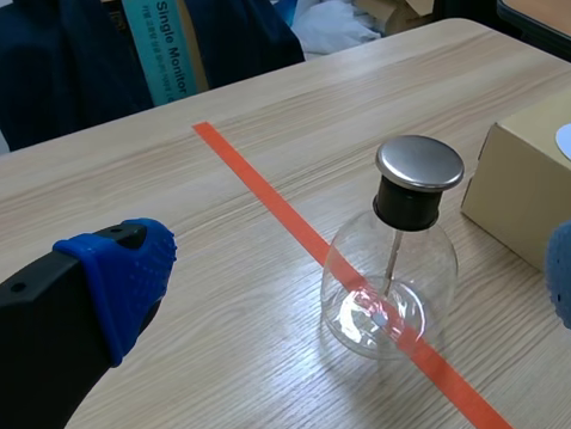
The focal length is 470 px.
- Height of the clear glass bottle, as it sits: 15 cm
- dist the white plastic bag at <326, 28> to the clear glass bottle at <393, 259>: 228 cm
